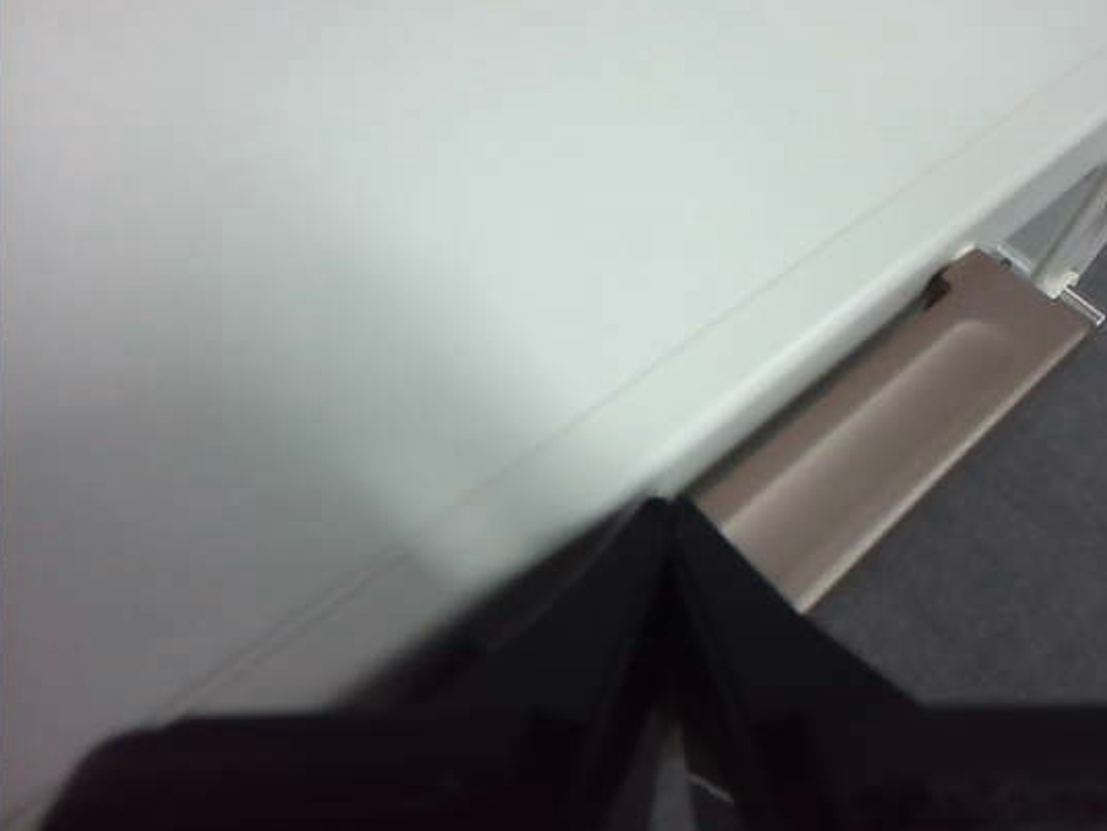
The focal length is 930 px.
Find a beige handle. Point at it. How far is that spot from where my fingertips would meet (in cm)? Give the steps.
Where the fingertips would meet: at (675, 566), depth ~ 12.3 cm
Beige handle: at (910, 425), depth ~ 15.7 cm
Forward = object depth - fingertip depth = 15.7 - 12.3 = 3.4 cm
Right of the fingertips ~ 4.0 cm
Down from the fingertips ~ -1.6 cm
Straight-line distance = sqrt(forward**2 + right**2 + down**2) = sqrt(3.4**2 + 4.0**2 + (-1.6)**2) = 5.5 cm
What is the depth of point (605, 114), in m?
0.170
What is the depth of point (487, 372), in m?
0.135
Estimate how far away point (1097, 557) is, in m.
0.361
